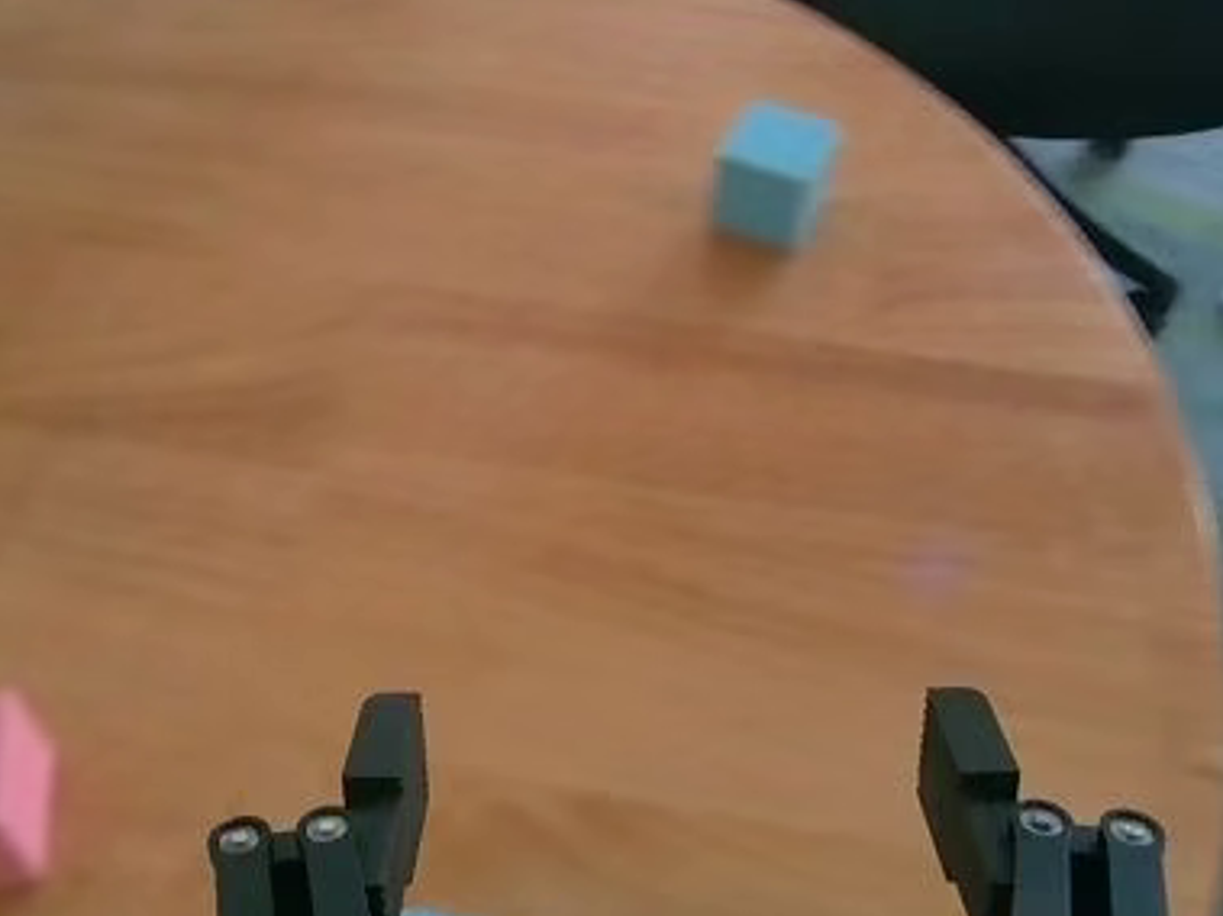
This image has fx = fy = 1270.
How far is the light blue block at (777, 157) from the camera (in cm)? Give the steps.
Actual size ≈ 4.1 cm
Edge pixels: (751, 236), (793, 110)
Apparent size = √((793 − 751)² + (236 − 110)²) = 133 px
Depth = focal length × actual size / apparent size = 1270 × 4.1 / 133 = 39.2 cm
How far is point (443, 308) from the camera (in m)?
0.387
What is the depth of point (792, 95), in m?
0.461
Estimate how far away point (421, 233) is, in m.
0.410
